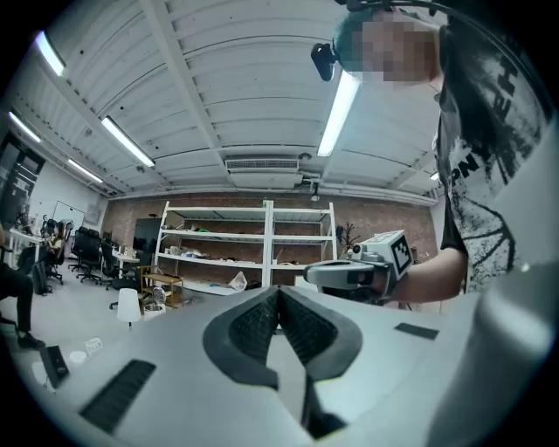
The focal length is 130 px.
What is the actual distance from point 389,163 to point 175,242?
485.6 centimetres

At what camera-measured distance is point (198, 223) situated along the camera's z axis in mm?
2648

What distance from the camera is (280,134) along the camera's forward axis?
6.006 ft

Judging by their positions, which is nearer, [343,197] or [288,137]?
[288,137]

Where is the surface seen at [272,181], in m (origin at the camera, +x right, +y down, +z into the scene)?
(-0.124, -0.812, 2.499)

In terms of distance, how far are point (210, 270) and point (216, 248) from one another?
46.2cm

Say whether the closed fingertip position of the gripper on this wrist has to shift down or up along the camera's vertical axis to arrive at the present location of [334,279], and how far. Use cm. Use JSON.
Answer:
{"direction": "down", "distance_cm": 2.7}

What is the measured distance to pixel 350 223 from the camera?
2662mm

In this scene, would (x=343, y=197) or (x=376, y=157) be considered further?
(x=343, y=197)

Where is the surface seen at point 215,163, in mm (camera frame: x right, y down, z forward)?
(-1306, -1227, 2454)

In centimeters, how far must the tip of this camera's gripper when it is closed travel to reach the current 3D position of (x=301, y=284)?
188.6

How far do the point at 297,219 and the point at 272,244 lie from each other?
0.657 metres

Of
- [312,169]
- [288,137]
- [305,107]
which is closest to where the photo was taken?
[305,107]

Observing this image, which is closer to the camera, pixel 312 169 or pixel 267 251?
pixel 267 251

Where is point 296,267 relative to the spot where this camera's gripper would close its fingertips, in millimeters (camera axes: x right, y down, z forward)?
(251, 591, 1722)

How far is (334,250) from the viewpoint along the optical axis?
184.8cm

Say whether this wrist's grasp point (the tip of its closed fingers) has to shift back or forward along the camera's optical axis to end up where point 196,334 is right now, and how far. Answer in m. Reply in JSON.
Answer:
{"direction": "back", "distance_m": 0.069}

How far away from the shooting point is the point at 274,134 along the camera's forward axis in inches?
71.59

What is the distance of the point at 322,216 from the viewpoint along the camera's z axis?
223.5 cm

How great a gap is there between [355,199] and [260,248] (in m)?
2.416

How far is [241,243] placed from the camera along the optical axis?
254.6 centimetres

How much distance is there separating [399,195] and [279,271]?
134.77 inches

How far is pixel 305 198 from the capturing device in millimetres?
2817

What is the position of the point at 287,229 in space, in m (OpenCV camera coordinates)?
(0.184, 0.126, 2.594)

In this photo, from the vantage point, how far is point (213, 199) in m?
2.834

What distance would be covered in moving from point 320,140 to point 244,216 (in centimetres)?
183.1

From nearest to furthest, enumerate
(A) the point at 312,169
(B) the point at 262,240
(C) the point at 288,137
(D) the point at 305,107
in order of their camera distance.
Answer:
(D) the point at 305,107, (C) the point at 288,137, (B) the point at 262,240, (A) the point at 312,169
